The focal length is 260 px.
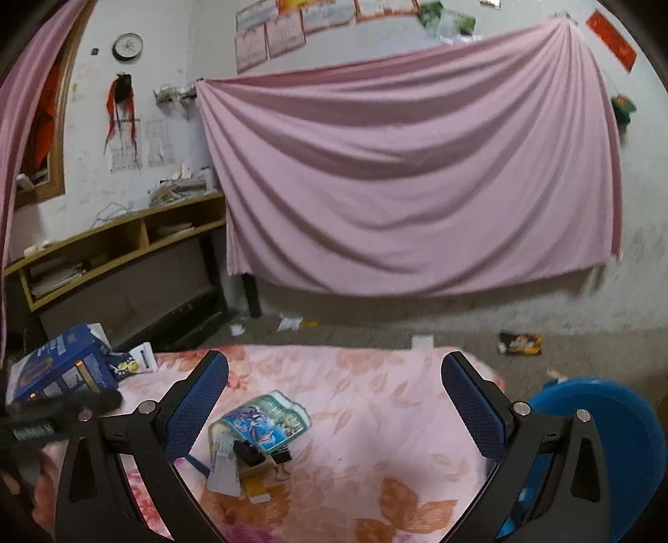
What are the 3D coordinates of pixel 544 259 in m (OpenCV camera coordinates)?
(0.786, -0.070, 0.702)

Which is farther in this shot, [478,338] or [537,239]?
[478,338]

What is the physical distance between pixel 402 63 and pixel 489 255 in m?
0.765

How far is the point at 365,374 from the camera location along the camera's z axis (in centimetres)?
24.8

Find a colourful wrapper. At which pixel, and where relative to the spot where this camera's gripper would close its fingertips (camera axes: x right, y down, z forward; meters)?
[261,420], offset (-0.062, 0.089, 0.066)

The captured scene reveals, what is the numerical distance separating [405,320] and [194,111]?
1587mm

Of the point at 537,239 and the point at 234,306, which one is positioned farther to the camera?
the point at 234,306

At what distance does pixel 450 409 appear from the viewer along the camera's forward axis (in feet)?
0.603

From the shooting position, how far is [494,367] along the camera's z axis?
785 millimetres

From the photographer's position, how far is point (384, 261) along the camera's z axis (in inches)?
36.88

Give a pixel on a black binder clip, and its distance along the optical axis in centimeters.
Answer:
[280,455], 16.9 centimeters

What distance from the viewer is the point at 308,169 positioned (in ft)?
3.123

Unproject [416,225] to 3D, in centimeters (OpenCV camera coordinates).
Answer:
(30.6, -18.9, 87.9)

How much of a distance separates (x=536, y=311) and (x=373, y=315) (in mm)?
768

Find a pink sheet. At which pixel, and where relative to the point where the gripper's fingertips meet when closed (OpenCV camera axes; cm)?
(409, 176), offset (28.0, -40.2, 70.9)

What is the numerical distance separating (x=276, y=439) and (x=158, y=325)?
1.215m

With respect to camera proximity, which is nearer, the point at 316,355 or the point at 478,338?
the point at 316,355

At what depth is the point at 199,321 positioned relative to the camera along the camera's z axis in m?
1.305

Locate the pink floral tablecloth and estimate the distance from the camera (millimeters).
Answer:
(376,401), 217 millimeters

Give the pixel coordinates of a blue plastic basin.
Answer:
(631, 445)

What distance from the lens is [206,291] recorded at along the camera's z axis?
1384 mm

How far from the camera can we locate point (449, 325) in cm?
103.7
